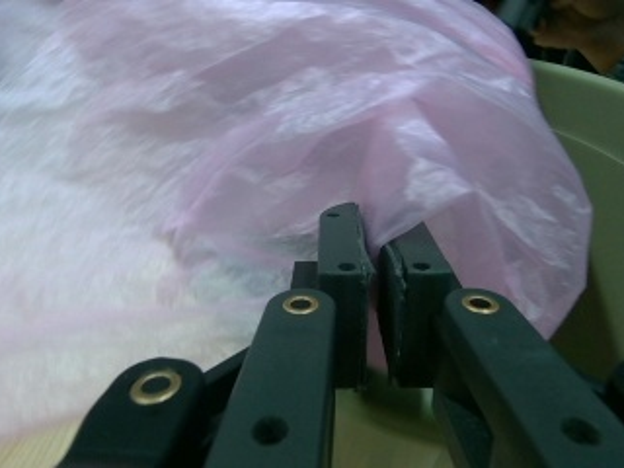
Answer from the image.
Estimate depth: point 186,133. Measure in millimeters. Estimated at 171 millimeters.
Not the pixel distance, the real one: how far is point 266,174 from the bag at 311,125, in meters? Around 0.020 meters, point to point.
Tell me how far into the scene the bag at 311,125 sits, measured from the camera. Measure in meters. Estimated at 0.122 meters.
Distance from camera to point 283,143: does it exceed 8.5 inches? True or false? false
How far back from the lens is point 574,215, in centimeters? About 12.8 centimeters from the camera.
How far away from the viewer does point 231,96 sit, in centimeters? 16.4 centimeters.
